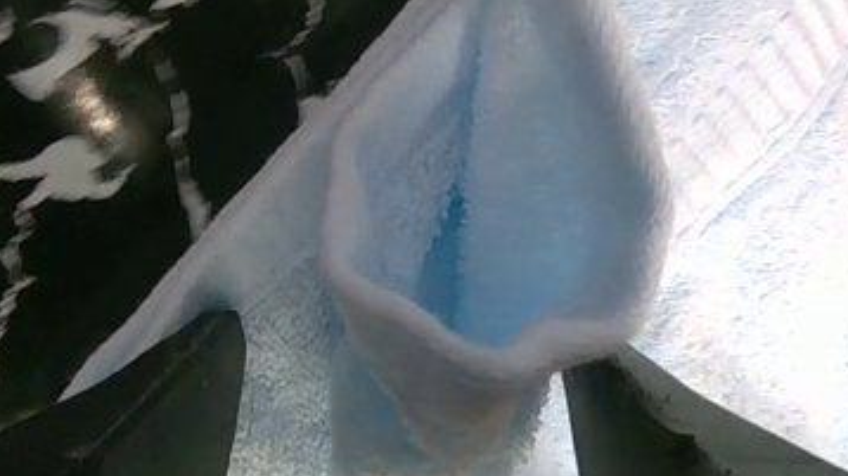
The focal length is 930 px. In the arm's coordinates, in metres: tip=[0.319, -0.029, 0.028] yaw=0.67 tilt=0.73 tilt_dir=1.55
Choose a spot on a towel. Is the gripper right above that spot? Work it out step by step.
Towel: at (489, 214)
Where the gripper would land: (399, 348)
Offset right in the picture ≈ 0.015 m
Offset up in the picture ≈ 0.021 m
Picture right, in the arm's axes = (cos(yaw), sin(yaw)) = (cos(0.67), sin(0.67)) = (0.784, 0.621)
Picture up, in the arm's axes = (-sin(yaw), cos(yaw)) = (-0.621, 0.784)
Move = offset right × picture right + offset up × picture up = 0.015 × (0.784, 0.621) + 0.021 × (-0.621, 0.784) = (-0.001, 0.026) m
Target = tip + move = (0.319, -0.029) + (-0.001, 0.026) = (0.318, -0.003) m
Length of the move = √((-0.001)² + 0.026²) = 0.026 m
Lined up (within 0.02 m)? 0.026 ≥ 0.02, so no
